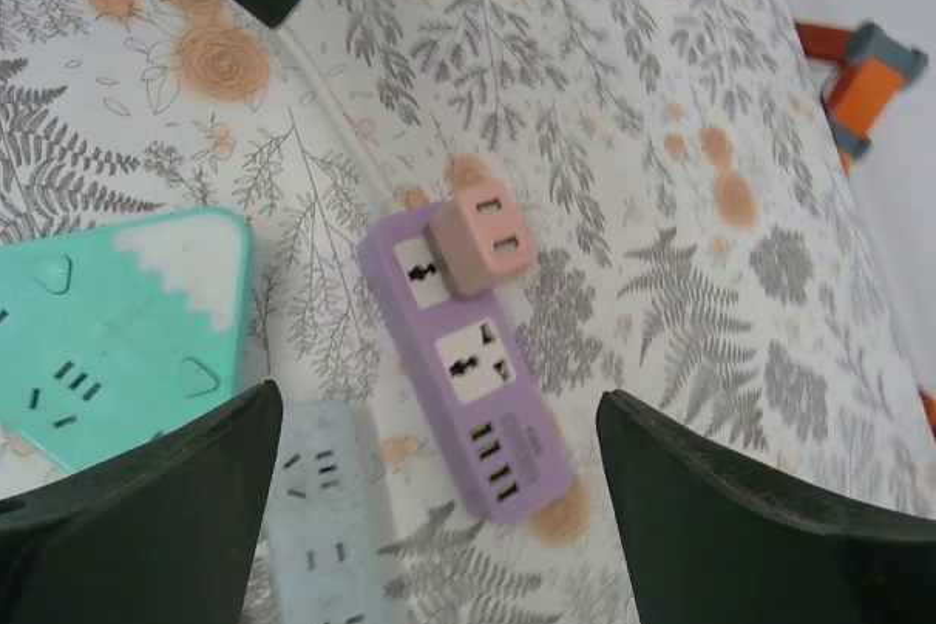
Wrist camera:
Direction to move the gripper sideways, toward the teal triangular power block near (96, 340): left.
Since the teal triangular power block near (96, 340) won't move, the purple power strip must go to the left in the image to meet it.
